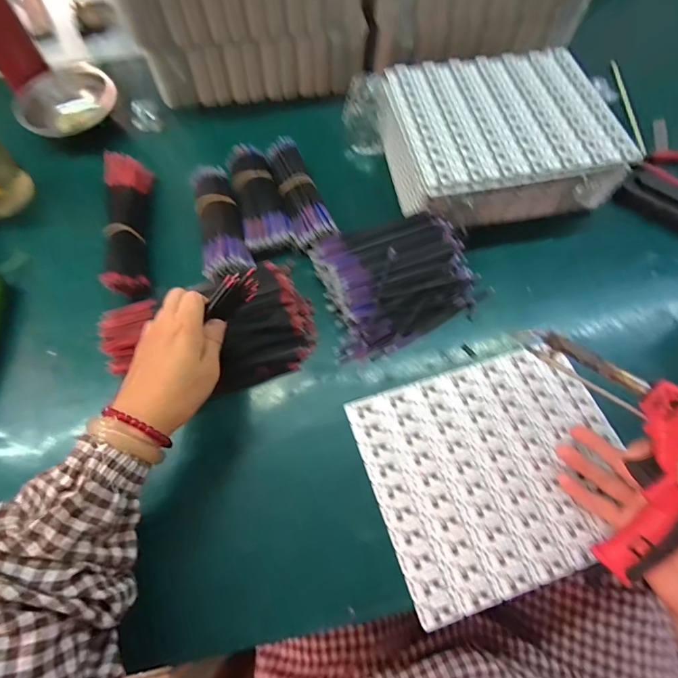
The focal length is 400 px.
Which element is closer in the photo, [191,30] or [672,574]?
[672,574]

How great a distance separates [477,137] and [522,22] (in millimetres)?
255

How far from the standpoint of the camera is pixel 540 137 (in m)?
0.459

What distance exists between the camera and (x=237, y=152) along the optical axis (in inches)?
20.11

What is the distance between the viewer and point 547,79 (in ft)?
1.649

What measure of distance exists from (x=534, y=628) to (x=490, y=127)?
1.836ft

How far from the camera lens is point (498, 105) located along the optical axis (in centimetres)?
48.0

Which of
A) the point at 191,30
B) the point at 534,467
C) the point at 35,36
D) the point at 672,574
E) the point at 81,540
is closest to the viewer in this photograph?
the point at 81,540

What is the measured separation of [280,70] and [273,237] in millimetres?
284

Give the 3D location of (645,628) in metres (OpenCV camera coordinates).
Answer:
(0.296, 0.280, 0.390)

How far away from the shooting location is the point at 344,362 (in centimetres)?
42.8

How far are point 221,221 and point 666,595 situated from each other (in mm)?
532

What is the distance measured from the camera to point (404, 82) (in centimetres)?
49.8

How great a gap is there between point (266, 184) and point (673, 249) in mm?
506

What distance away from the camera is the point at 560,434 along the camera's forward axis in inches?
15.57

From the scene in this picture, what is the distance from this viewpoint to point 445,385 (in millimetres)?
418

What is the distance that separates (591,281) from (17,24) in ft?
2.654

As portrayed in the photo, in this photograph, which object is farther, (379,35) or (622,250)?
(379,35)

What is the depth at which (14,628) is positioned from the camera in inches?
8.48

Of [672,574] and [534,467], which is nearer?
[672,574]

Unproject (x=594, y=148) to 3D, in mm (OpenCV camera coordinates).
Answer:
(283, -211, 452)

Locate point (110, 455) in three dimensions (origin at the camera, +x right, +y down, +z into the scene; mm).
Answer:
(-156, 80, 270)

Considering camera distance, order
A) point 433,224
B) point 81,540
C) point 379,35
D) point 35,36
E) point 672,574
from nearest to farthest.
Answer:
1. point 81,540
2. point 672,574
3. point 433,224
4. point 379,35
5. point 35,36
